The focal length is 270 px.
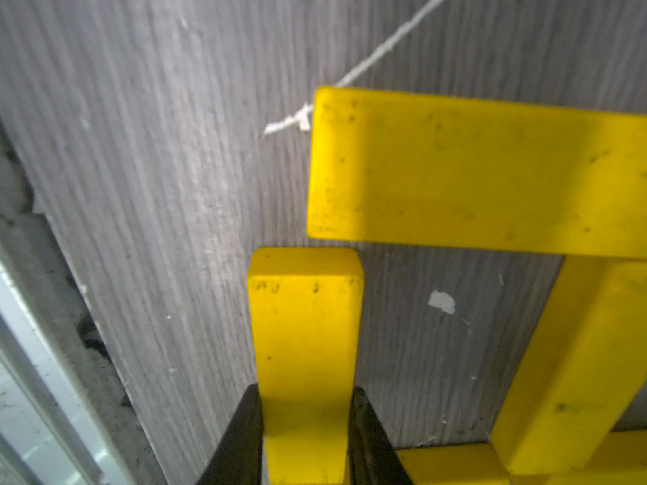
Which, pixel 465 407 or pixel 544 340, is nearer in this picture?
pixel 544 340

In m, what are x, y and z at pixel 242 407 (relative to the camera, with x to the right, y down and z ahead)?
(-0.024, 0.046, 0.080)

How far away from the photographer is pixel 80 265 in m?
0.078

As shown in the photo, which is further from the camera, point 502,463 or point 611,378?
point 502,463

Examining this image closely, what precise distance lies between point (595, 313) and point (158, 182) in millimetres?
120

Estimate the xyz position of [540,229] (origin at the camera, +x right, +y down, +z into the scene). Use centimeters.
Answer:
(4.9, -0.3, 6.3)

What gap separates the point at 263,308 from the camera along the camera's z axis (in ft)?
0.226

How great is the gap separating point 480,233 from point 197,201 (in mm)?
70

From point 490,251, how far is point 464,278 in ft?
0.034

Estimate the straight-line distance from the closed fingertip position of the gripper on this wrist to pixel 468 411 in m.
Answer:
0.063

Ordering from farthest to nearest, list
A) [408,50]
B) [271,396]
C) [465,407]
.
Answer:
[465,407]
[271,396]
[408,50]

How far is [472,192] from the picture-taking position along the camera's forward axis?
0.192 feet

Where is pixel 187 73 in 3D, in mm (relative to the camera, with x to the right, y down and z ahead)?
(-30, -35, 60)

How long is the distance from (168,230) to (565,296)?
0.116 m

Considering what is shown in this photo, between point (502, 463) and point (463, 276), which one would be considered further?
point (502, 463)

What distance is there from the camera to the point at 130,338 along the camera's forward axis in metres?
0.089

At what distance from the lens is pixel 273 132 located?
0.066 metres

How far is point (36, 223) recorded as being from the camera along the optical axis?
0.082 metres

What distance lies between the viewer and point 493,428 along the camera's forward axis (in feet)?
0.371

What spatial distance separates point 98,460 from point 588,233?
0.190m

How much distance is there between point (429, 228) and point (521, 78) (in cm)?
3.9

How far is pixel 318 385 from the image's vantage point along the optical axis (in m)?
0.080

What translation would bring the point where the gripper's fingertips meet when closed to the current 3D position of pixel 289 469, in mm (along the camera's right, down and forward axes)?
(-11, 25, 2)

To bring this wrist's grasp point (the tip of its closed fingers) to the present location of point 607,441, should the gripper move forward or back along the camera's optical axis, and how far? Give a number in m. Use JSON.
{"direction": "forward", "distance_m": 0.019}

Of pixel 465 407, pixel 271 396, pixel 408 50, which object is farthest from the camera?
pixel 465 407

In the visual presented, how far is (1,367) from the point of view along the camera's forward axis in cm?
9.1

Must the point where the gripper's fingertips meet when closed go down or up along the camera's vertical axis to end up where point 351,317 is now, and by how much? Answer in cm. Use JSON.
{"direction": "up", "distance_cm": 3.3}
